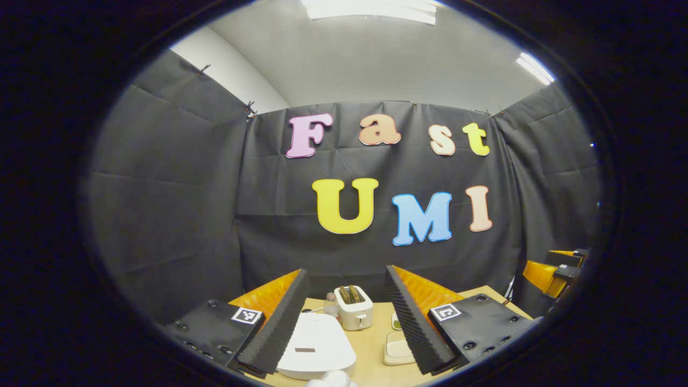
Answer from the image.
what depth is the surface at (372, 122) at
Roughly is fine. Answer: Approximately 103 centimeters.
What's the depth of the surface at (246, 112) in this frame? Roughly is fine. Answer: That's 107 centimeters.
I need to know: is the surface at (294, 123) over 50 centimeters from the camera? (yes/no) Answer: yes
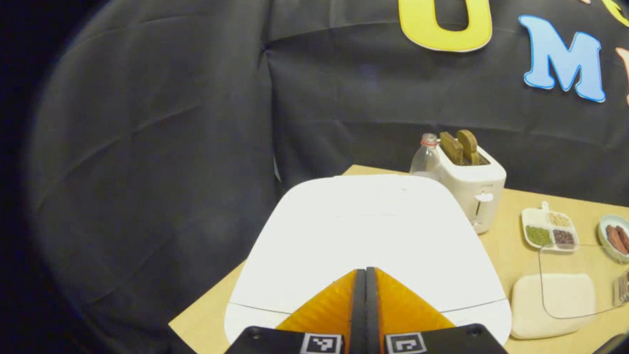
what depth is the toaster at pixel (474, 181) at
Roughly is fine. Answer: Approximately 35 centimeters.
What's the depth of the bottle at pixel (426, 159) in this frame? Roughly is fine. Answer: That's 43 centimeters.
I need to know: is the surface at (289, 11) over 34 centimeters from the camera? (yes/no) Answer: yes
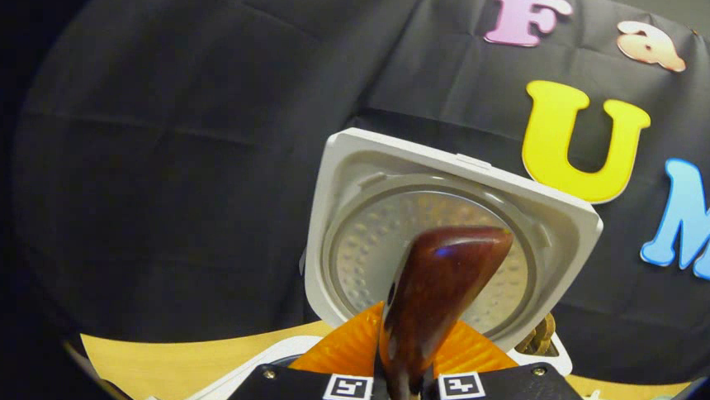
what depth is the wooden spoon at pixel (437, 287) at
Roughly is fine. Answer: Approximately 6 centimeters.
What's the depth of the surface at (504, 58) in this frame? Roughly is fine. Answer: That's 54 centimeters.
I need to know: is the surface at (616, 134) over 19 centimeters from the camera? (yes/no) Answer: yes
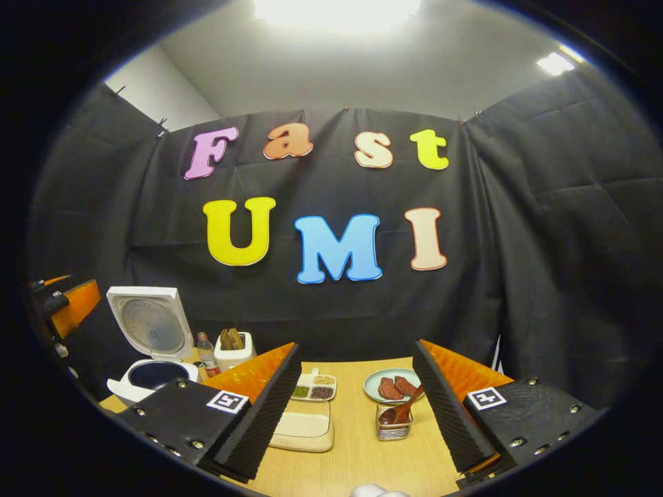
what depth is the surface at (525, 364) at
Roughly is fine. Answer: Approximately 50 centimeters.
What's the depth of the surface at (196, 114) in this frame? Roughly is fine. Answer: That's 183 centimeters.
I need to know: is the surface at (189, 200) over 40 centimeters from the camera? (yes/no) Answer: yes
